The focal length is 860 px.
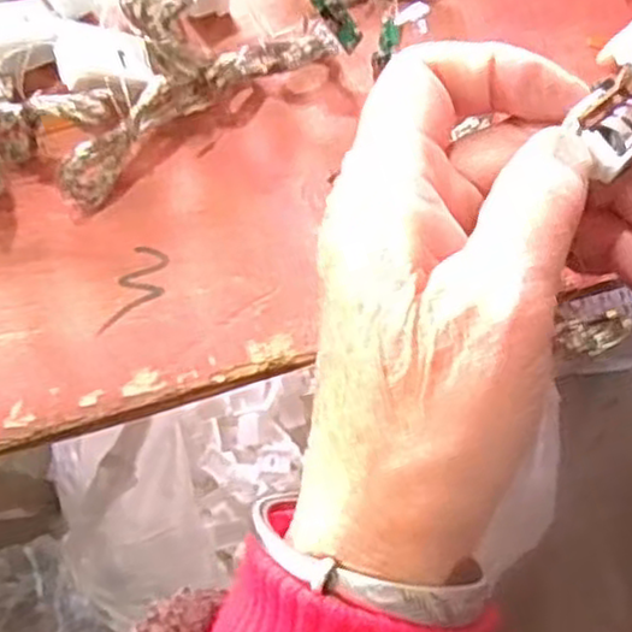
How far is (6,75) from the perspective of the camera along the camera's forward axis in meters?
0.286

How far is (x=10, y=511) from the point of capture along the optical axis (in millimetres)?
569

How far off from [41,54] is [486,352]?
193 mm

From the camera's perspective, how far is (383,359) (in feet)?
0.563

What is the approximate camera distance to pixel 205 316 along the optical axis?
268mm

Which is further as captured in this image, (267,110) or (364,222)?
(267,110)

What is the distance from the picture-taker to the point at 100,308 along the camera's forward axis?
10.73 inches

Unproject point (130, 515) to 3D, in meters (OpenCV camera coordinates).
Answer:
(-0.101, 0.111, 0.494)

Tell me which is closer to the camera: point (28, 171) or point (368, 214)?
point (368, 214)

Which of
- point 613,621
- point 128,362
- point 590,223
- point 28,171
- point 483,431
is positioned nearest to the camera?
point 483,431

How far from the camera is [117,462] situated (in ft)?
1.597

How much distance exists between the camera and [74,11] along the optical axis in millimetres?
294

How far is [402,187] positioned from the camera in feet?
0.601

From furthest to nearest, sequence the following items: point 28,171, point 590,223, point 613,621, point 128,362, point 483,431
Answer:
point 613,621 → point 28,171 → point 128,362 → point 590,223 → point 483,431

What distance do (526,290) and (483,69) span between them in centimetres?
6.4

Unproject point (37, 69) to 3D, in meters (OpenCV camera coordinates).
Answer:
(-0.087, -0.078, 0.286)

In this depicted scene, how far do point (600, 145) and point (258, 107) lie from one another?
0.434 ft

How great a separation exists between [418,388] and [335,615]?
0.049 m

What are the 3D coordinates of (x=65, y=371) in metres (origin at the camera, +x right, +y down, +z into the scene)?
(-0.074, 0.017, 0.267)

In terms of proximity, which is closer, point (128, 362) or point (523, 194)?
point (523, 194)

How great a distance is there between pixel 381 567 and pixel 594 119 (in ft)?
0.374

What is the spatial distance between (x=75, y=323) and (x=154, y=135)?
67 millimetres

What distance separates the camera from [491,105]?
206 millimetres
